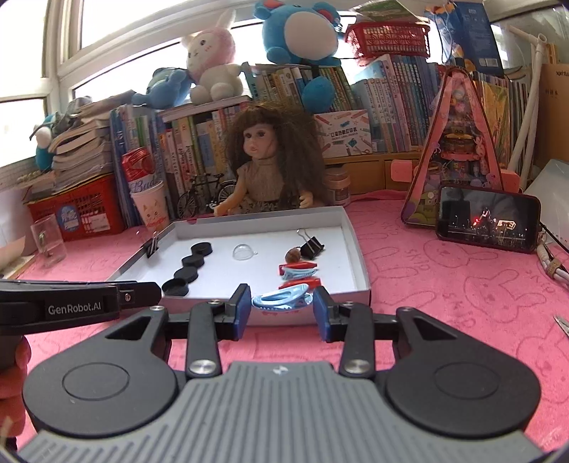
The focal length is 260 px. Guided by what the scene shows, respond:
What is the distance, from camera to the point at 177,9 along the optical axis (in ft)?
1.818

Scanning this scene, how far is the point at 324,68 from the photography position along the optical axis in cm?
52.2

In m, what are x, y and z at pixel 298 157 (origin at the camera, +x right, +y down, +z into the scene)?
(0.030, -0.118, 0.441)

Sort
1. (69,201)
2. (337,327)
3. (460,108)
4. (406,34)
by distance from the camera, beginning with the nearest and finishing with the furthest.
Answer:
(337,327), (460,108), (406,34), (69,201)

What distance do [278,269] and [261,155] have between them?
22.8 cm

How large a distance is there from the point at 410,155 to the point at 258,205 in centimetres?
34.8

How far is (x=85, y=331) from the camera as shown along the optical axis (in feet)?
0.778

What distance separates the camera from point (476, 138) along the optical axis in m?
0.295

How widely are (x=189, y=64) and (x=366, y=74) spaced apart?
452mm

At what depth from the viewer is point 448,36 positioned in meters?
0.452

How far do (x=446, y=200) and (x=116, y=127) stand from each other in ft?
2.226

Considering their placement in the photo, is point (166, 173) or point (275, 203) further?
point (166, 173)

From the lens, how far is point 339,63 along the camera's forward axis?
56.2 centimetres

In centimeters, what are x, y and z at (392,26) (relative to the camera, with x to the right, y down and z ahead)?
(26.3, -47.4, 45.3)

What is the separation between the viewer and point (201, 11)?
0.561 meters

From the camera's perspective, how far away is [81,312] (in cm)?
9.6

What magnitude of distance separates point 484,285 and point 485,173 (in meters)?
0.181

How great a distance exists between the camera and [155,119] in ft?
1.762

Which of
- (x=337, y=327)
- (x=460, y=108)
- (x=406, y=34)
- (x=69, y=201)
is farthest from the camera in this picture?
(x=69, y=201)

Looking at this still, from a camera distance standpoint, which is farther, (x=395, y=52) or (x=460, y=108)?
(x=395, y=52)

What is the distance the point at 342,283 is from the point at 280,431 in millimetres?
259

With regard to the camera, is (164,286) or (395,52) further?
(395,52)

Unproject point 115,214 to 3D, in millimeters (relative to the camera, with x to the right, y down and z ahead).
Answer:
(-411, -31, 567)
